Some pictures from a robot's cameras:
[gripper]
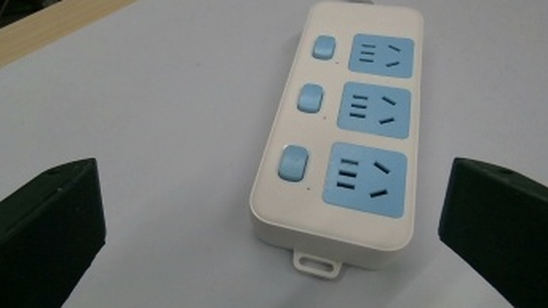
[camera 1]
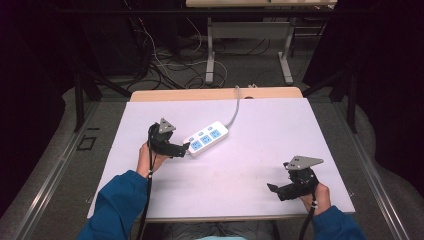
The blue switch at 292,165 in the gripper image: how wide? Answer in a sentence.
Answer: The physical width of the blue switch at 292,165 in the gripper image comes out to 1.3 cm.
